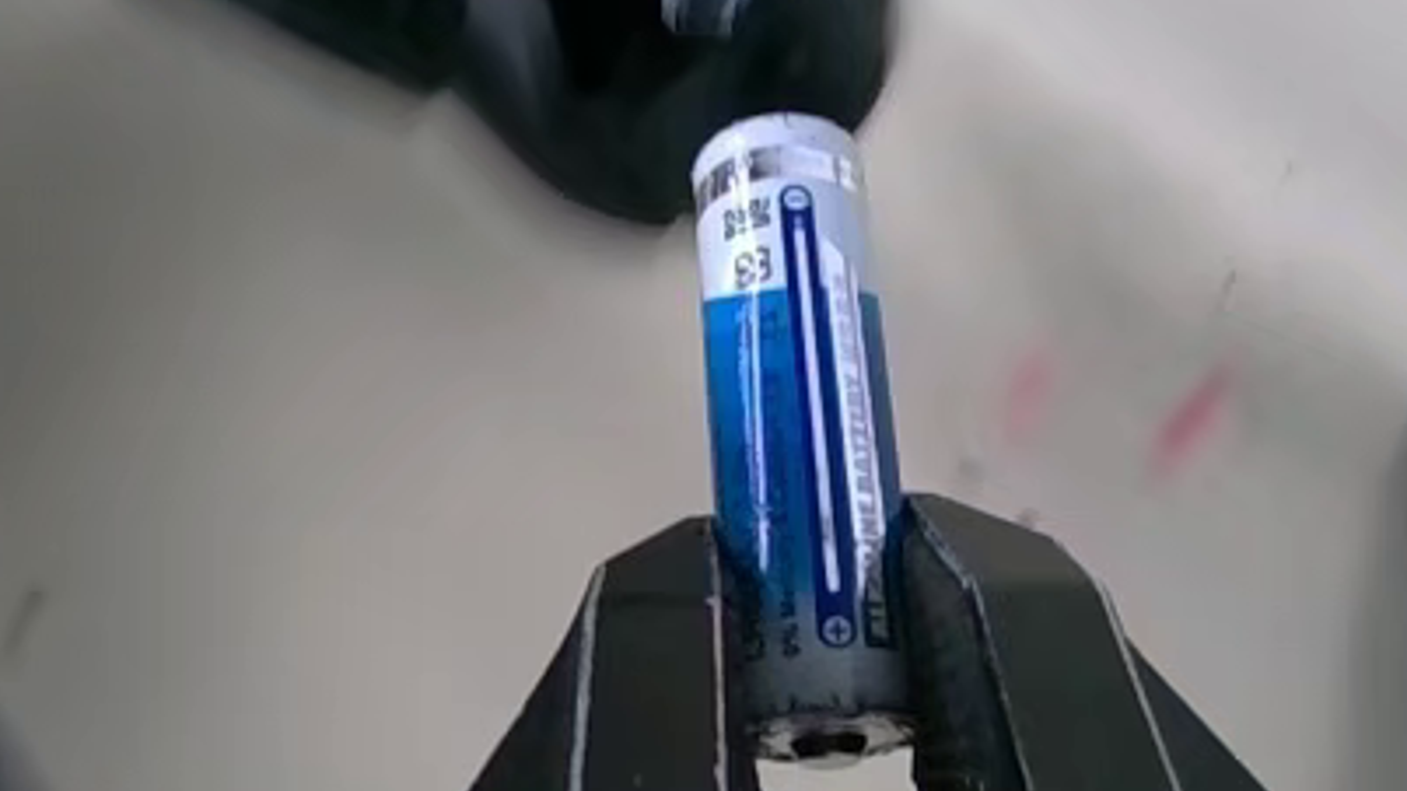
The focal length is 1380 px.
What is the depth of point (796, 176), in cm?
10.8
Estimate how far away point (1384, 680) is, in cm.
14.7
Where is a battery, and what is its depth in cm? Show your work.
Pixel: (799, 428)
Edges: (708, 439), (889, 429)
Size in the image = sqrt((889 - 708)^2 + (439 - 429)^2) = 181 px
True size: about 1.3 cm
Distance from the camera = focal length * true size / size in the image = 1380 * 1.3 / 181 = 9.9 cm
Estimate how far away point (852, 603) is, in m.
0.092
